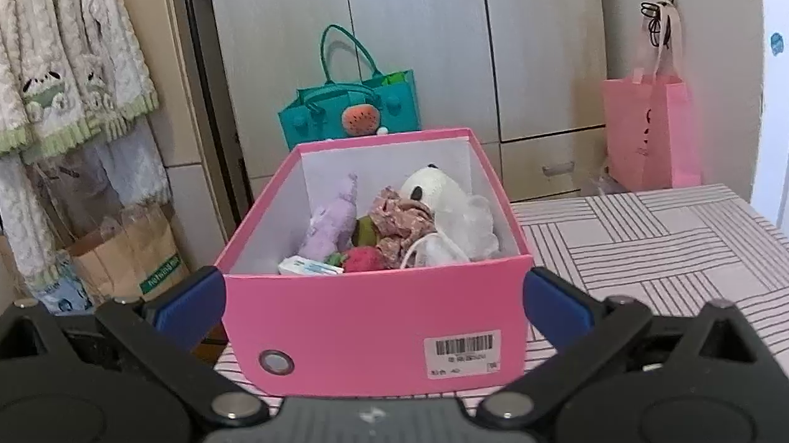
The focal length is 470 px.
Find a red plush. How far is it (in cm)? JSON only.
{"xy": [365, 259], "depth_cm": 41.3}
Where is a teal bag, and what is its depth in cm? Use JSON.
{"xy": [303, 122], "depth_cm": 102.1}
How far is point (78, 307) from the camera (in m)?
1.154
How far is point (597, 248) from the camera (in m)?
0.440
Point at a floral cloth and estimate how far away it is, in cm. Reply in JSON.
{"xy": [398, 223], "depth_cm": 41.8}
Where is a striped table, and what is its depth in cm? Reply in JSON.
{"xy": [675, 251], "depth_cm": 40.2}
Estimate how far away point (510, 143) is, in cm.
126.2
